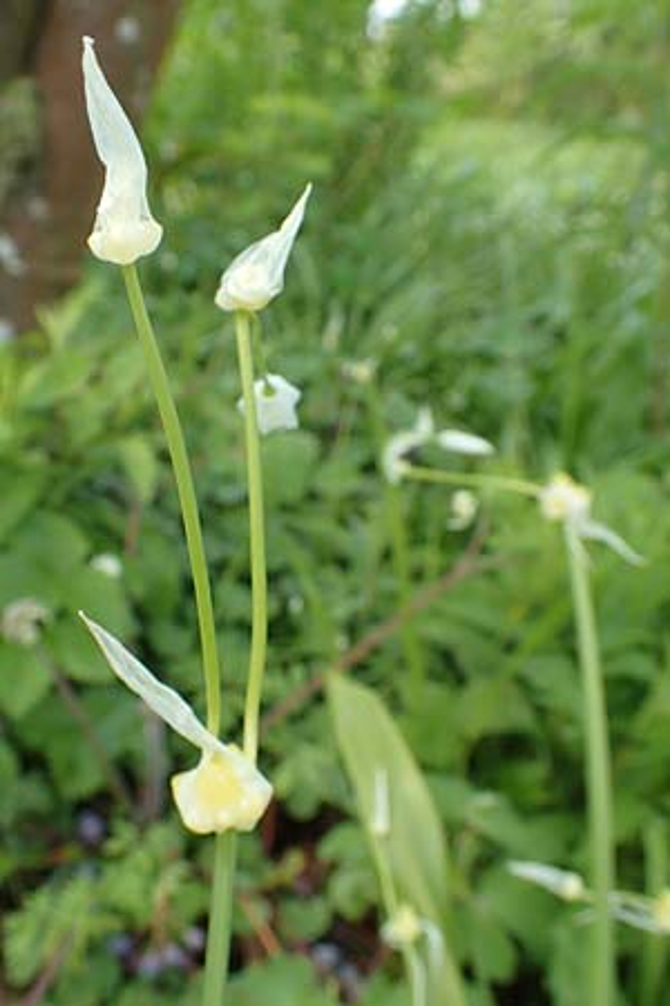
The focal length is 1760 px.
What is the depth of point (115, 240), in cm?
19.4
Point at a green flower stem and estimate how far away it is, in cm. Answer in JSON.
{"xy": [182, 490], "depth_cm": 18.4}
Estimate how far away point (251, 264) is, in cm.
21.1
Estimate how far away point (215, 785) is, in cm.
20.0
